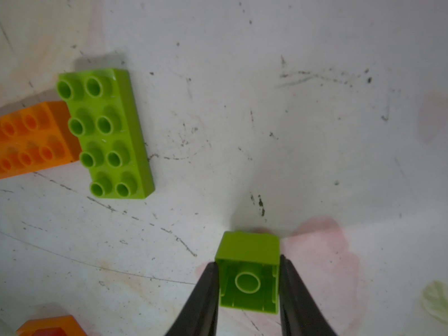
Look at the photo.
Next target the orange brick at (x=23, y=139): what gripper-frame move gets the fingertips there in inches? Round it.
left: 5 inches, up: 2 inches, forward: 1 inch
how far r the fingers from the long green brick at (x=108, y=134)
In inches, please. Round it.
4 inches
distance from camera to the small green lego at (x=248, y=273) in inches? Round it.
4 inches
